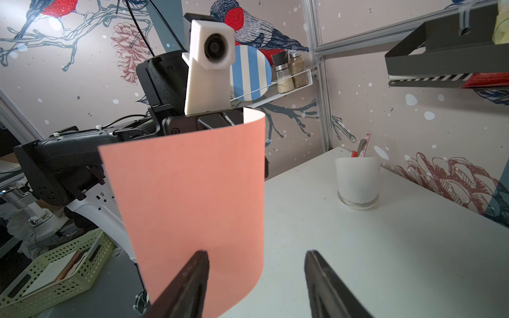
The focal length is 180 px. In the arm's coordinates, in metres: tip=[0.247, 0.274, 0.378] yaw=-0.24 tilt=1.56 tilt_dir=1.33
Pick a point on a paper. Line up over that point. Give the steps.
Paper: pixel (214, 195)
Spot straight below the gripper: below the picture
Error right in the picture ~ -0.015 m
Error up in the picture ~ 0.017 m
Picture right, in the arm's axes = (cos(yaw), sin(yaw)) = (cos(-0.24), sin(-0.24)) = (0.971, -0.238)
Picture up, in the arm's axes = (-sin(yaw), cos(yaw)) = (0.238, 0.971)
Move = error right * picture right + error up * picture up = -0.015 * (0.971, -0.238) + 0.017 * (0.238, 0.971) = (-0.011, 0.020) m
Goal = tip + move = (0.247, 0.274) + (-0.011, 0.020) = (0.236, 0.294) m
Distance to move = sqrt((-0.011)**2 + 0.020**2) = 0.023 m
Lined up before moving (within 0.02 m)? 0.023 >= 0.02, so no
